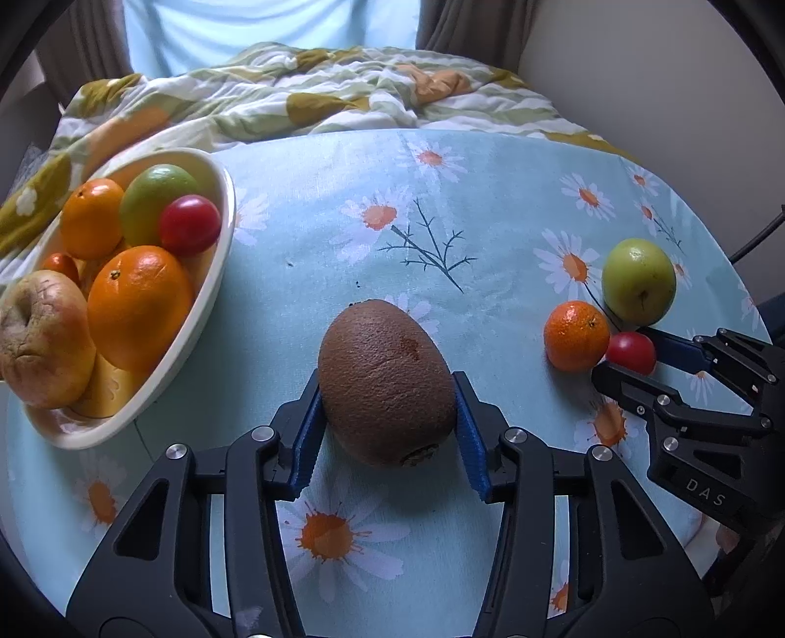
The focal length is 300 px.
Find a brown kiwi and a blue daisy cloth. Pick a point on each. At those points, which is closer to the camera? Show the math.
Brown kiwi: pixel (385, 382), depth ≈ 9.3 cm
Blue daisy cloth: pixel (475, 233), depth ≈ 17.5 cm
Depths: 9.3 < 17.5
Answer: brown kiwi
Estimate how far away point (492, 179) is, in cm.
20.5
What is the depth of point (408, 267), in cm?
15.9
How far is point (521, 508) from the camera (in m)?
0.050
